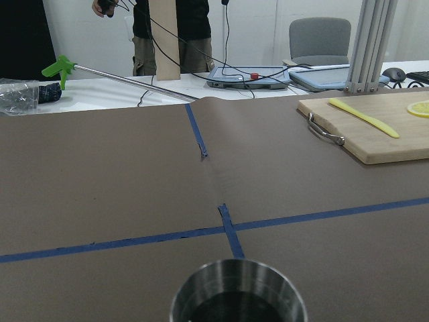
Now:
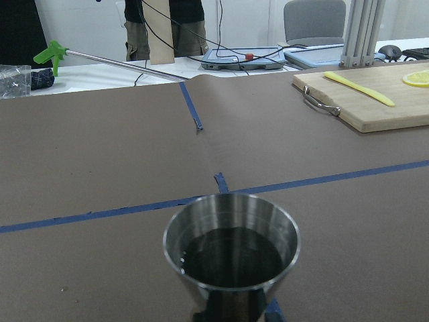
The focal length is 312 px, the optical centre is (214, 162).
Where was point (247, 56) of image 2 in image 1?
[252, 75]
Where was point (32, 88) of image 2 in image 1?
[39, 102]
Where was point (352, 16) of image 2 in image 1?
[358, 43]
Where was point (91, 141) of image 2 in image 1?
[96, 165]
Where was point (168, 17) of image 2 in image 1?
[174, 35]
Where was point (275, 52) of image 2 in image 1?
[280, 72]
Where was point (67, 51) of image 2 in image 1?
[75, 66]
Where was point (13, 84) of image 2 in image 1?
[21, 98]
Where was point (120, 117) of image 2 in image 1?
[126, 140]
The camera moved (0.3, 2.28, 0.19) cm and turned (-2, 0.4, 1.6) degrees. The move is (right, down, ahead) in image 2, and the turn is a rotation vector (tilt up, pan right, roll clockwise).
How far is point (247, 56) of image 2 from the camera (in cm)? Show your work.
Same point in image 1: (252, 75)
Lens distortion: small
Corrected for the turn = (252, 75) rotated by (2, -0.4, -1.6) degrees = (248, 62)
Disparity in y = 62 - 56 = 6 px, too small to triangulate
Depth by eye ≈ 107.8 cm
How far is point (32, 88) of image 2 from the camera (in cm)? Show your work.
Same point in image 1: (39, 102)
Lens distortion: small
Corrected for the turn = (39, 102) rotated by (2, -0.4, -1.6) degrees = (33, 95)
Disparity in y = 95 - 88 = 7 px, too small to triangulate
Depth by eye ≈ 97.3 cm
